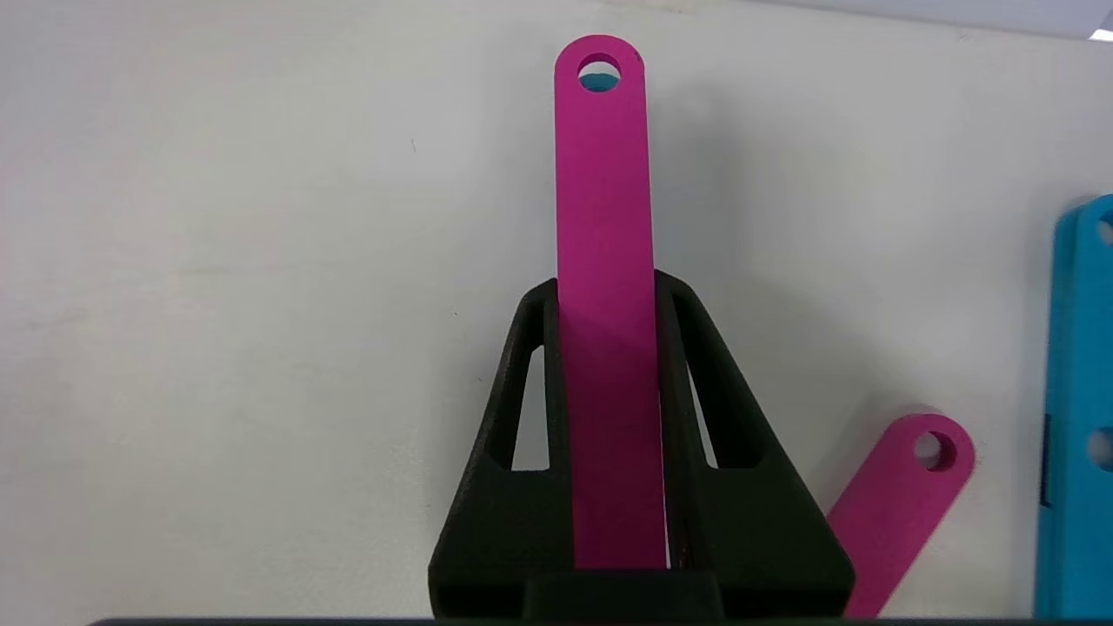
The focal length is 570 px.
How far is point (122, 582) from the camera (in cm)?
14.8
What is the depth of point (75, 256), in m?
0.166
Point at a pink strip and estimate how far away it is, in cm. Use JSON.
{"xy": [601, 216], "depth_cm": 12.1}
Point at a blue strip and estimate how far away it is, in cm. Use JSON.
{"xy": [1078, 418], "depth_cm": 12.4}
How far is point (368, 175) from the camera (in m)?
0.160
